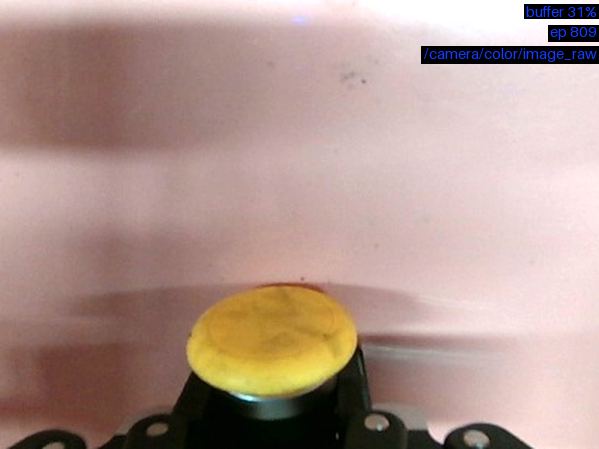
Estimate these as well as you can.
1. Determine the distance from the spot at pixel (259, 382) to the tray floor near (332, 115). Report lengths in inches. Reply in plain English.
The spot at pixel (259, 382) and the tray floor near (332, 115) sit about 2.5 inches from each other.
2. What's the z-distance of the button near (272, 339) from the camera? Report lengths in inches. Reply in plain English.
In camera coordinates, the button near (272, 339) has a depth of 5.2 inches.
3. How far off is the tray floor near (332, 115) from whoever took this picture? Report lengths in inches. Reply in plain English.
The camera is separated from the tray floor near (332, 115) by 5.3 inches.
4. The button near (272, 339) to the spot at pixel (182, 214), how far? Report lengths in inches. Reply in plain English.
The vector from the button near (272, 339) to the spot at pixel (182, 214) has a length of 1.5 inches.
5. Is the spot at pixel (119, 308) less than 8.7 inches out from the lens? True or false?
True
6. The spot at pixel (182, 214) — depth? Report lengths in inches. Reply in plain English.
The spot at pixel (182, 214) lies at roughly 5.7 inches from the camera.
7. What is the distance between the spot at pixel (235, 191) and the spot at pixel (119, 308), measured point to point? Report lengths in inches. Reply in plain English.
A string stretched from the spot at pixel (235, 191) to the spot at pixel (119, 308) would measure 1.8 inches.
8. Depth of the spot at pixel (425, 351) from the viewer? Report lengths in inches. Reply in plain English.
The spot at pixel (425, 351) is at a depth of 6.2 inches.
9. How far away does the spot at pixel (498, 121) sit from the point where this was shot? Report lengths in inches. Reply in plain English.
Relative to the camera, the spot at pixel (498, 121) sits at a depth of 5.3 inches.
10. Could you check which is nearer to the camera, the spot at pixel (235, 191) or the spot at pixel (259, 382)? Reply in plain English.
Weighing the spot at pixel (235, 191) against the spot at pixel (259, 382) for camera distance, the nearer is the spot at pixel (259, 382).
